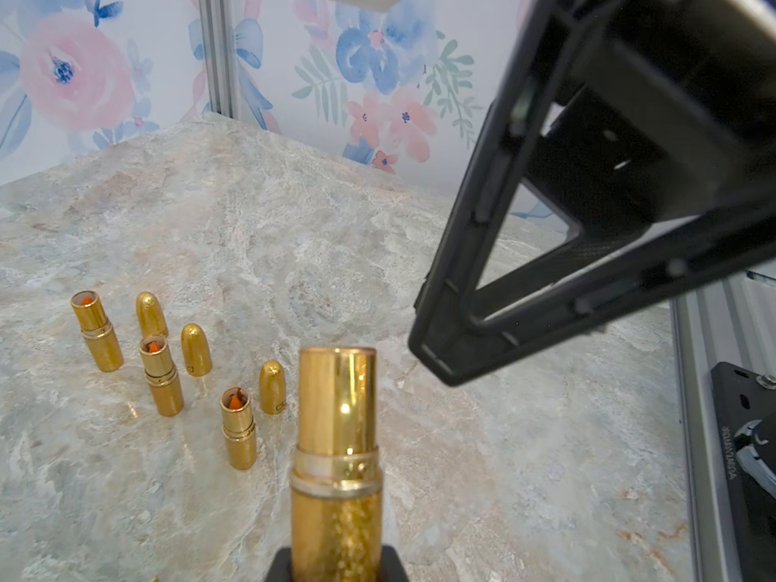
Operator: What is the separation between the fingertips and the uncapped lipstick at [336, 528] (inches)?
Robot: 1.1in
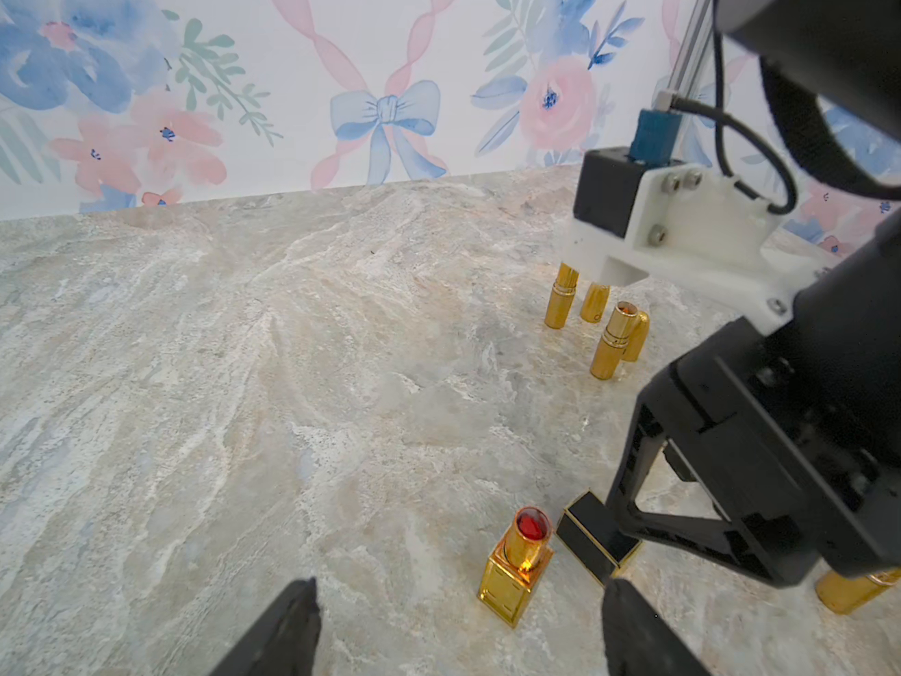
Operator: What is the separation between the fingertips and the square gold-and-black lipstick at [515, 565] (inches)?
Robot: 4.7in
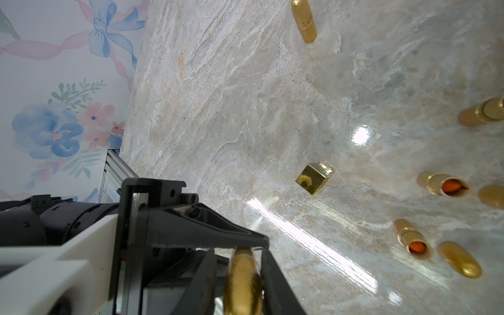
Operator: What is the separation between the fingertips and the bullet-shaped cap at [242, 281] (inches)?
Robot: 0.9in
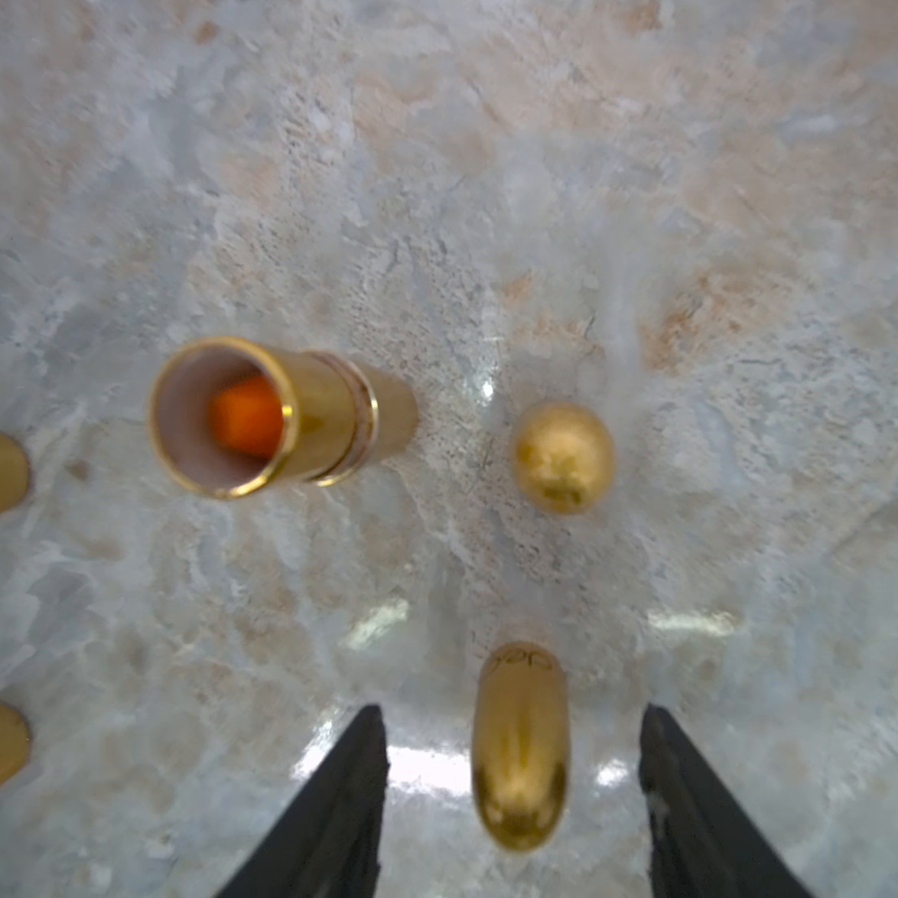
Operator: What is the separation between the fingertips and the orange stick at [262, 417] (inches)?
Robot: 2.8in
